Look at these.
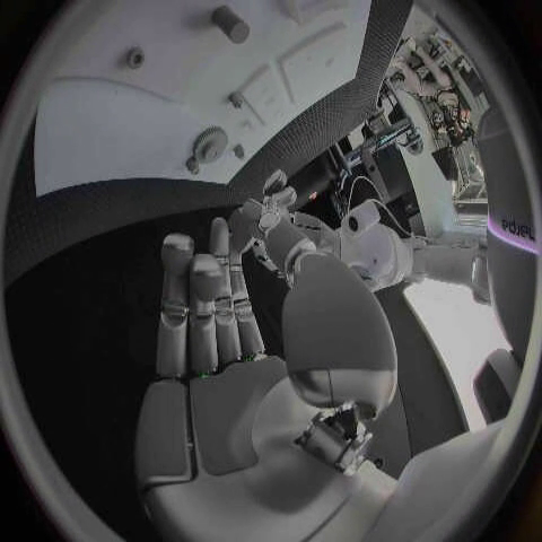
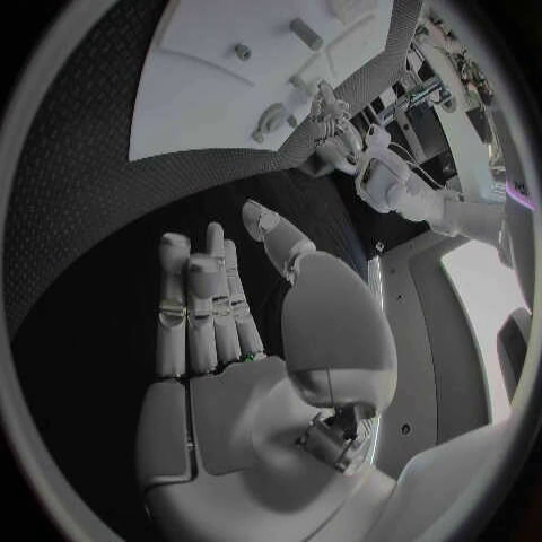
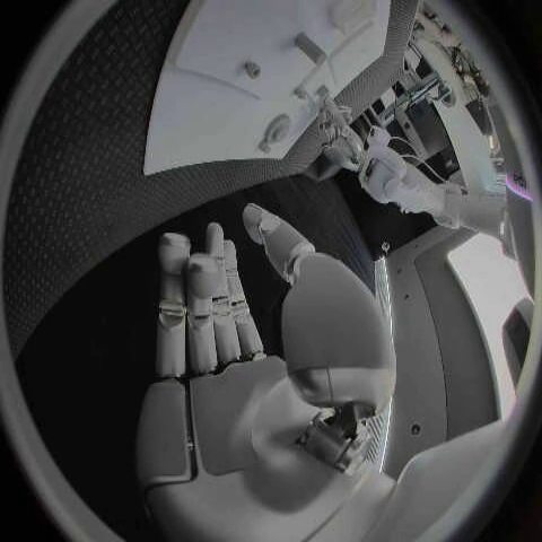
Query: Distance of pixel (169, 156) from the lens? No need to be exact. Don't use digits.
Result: Fourteen centimetres.
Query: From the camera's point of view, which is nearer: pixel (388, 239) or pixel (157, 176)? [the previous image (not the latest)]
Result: Pixel (157, 176).
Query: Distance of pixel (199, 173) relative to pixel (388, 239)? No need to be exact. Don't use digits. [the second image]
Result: Three hundred six centimetres.
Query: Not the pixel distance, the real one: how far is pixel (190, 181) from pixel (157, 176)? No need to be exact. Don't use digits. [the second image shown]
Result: Eight centimetres.
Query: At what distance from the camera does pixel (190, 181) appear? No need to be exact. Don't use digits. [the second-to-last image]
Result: Twenty-five centimetres.
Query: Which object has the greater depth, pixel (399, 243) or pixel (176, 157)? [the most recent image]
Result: Pixel (399, 243).
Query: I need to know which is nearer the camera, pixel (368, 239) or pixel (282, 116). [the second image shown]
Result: Pixel (282, 116).
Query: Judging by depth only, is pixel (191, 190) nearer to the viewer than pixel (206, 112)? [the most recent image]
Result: No.
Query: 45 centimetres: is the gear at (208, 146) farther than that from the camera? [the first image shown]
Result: No.
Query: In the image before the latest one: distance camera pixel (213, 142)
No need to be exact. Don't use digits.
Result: Twenty centimetres.
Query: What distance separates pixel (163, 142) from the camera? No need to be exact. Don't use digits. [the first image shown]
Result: Fourteen centimetres.
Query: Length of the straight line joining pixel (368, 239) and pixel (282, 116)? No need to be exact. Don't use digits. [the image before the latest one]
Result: Two hundred eighty-three centimetres.
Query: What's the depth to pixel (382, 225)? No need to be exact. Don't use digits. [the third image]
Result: Two hundred fifteen centimetres.
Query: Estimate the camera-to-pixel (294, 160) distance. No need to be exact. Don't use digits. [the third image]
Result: Fifty-one centimetres.
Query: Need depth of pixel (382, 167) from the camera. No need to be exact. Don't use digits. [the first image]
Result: Seventy-eight centimetres.
